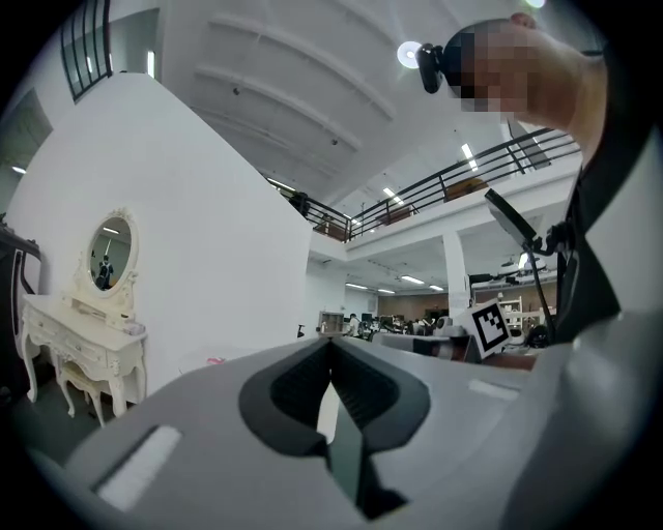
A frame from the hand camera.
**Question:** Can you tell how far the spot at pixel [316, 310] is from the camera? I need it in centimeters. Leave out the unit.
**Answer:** 459.0

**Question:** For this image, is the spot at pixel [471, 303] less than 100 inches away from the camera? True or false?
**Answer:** true

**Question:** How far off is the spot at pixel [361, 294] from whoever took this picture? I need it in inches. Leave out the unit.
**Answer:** 234.4

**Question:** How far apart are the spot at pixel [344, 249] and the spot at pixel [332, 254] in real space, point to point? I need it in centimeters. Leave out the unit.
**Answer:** 41.6

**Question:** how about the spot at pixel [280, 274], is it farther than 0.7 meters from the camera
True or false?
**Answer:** true

